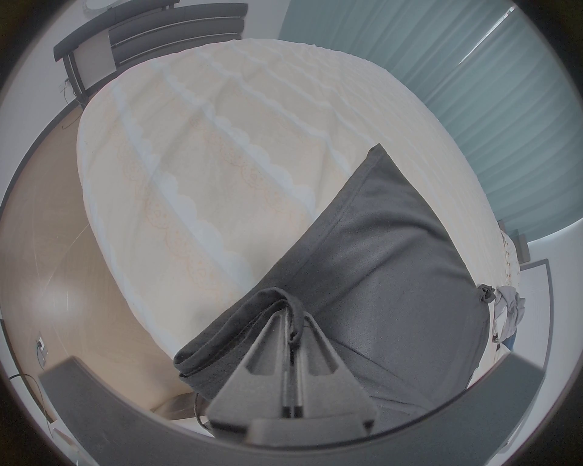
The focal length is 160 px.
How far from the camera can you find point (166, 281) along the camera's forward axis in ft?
0.288

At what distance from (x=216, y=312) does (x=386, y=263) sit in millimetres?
142

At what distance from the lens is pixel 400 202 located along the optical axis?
0.153 m

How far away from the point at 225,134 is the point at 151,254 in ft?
0.392

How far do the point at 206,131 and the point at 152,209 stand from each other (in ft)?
0.279

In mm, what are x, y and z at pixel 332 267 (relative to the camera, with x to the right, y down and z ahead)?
(30, 25, 110)

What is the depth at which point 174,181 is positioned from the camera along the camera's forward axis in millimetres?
103

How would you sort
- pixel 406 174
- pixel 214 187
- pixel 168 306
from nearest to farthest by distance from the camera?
1. pixel 168 306
2. pixel 214 187
3. pixel 406 174

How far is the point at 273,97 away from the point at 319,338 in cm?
24.0

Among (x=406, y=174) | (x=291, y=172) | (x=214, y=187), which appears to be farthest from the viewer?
(x=406, y=174)

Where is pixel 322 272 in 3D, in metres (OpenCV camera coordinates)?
(0.023, 0.027, 0.108)

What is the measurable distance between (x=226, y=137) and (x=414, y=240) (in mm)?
219

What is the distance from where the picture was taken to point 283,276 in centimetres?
10.7

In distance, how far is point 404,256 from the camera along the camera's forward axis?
0.138 metres

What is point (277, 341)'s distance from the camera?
6.1 centimetres

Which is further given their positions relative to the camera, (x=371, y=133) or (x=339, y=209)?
(x=371, y=133)

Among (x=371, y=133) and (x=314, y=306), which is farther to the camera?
(x=371, y=133)

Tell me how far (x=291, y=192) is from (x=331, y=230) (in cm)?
4.4

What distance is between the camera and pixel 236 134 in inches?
5.08

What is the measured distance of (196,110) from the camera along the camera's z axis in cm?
12.3

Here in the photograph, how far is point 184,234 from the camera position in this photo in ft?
0.320

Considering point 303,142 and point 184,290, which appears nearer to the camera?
point 184,290

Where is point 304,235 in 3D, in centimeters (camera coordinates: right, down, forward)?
(1.1, 0.2, 12.1)
